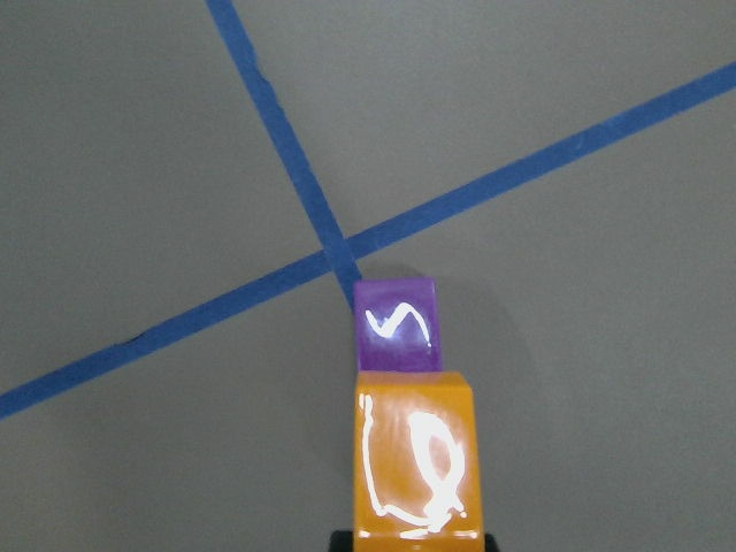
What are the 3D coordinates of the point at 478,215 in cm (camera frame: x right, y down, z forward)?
(4.6, -2.5, 22.2)

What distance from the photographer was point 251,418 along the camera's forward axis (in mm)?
227

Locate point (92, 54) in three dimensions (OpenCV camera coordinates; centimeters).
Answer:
(-11.7, -9.3, 22.3)

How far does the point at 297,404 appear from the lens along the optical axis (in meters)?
0.227

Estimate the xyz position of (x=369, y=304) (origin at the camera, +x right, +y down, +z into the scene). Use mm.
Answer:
(0, 11, 200)

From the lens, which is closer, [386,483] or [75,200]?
[386,483]

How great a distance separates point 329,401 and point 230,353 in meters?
0.047

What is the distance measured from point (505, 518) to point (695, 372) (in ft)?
0.330

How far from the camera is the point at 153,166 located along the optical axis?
0.737 feet

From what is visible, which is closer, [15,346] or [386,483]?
[386,483]

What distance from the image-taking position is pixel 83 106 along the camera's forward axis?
224 mm

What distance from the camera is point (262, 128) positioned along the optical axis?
0.732 feet

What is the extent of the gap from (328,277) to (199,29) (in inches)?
4.60

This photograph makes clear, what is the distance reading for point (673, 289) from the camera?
22.1 cm

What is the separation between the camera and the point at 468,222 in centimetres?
22.2

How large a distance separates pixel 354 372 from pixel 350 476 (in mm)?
45

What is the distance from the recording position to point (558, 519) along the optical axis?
226 millimetres

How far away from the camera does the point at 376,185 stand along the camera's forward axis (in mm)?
223

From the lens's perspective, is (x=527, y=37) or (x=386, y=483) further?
(x=527, y=37)

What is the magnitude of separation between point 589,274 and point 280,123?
144 mm

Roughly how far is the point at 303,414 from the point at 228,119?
12.9cm
